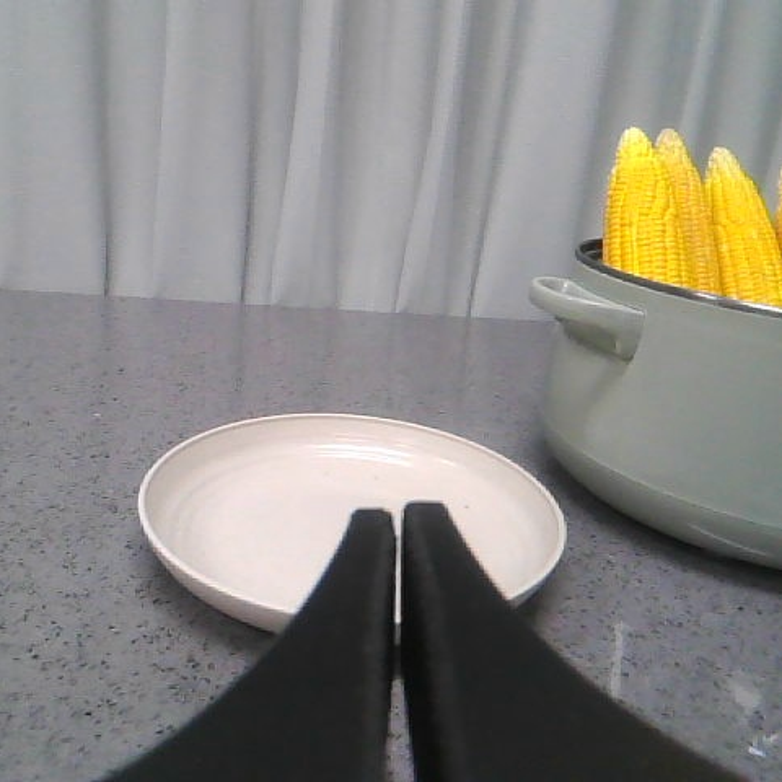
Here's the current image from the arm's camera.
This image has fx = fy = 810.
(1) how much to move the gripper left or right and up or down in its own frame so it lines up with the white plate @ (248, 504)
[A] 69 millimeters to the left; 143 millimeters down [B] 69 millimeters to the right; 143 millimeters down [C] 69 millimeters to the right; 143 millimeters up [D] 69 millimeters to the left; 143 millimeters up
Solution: A
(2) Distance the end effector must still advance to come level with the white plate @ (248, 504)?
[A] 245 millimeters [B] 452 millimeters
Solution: A
